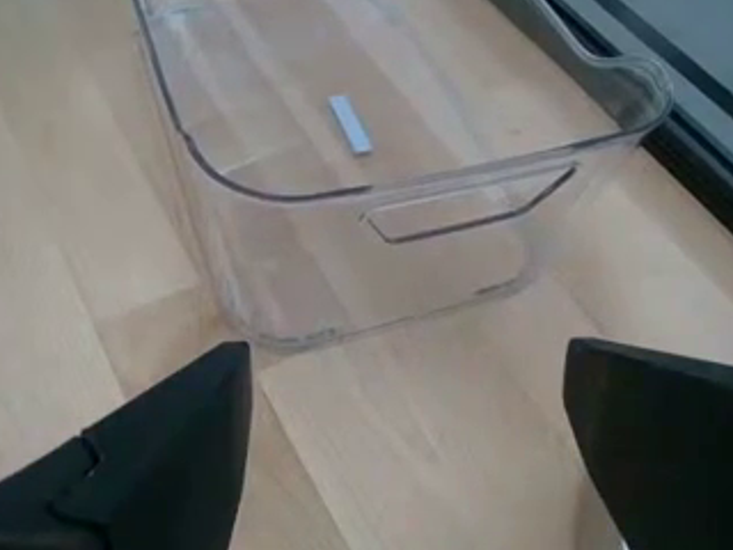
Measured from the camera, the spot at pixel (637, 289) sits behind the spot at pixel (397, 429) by 0.053 meters.
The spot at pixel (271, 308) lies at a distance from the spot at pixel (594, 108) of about 0.220 meters.
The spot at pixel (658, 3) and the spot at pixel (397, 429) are 2.025 meters apart.
